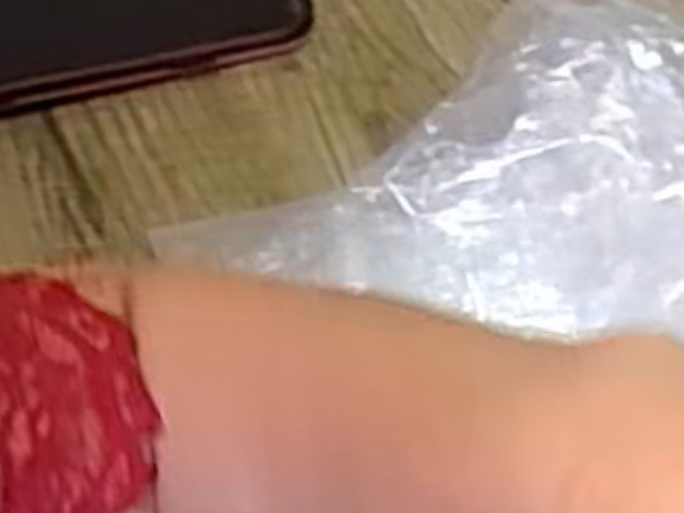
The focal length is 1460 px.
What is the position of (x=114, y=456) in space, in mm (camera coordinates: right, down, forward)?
(-56, 49, 374)

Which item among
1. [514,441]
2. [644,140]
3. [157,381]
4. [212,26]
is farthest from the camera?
[212,26]

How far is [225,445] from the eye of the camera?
1.226 ft

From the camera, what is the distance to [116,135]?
23.79 inches

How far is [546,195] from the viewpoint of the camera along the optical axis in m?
0.555

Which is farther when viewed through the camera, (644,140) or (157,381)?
(644,140)

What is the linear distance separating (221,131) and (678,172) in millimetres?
188

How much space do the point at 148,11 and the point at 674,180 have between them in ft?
0.771

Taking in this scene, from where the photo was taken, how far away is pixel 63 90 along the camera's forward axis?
610mm

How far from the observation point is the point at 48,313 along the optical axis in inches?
15.04

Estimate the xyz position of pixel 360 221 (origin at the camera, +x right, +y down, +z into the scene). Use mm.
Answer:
(7, -13, 550)

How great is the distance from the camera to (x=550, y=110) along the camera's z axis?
0.570m

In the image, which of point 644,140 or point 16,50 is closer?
point 644,140

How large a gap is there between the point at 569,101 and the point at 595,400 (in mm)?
302

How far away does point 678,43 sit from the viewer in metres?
0.570

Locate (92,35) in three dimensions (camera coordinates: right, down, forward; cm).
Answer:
(-10.5, -9.4, 62.8)

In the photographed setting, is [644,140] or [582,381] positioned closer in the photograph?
[582,381]

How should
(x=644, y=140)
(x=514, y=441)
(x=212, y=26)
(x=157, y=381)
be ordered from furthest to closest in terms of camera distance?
(x=212, y=26) > (x=644, y=140) > (x=157, y=381) > (x=514, y=441)

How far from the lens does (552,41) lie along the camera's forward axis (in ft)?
1.903

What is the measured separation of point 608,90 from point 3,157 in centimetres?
24.3

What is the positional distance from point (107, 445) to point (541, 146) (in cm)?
25.0

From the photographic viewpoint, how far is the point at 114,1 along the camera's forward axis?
0.628 metres

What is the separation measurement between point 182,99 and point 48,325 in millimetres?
255
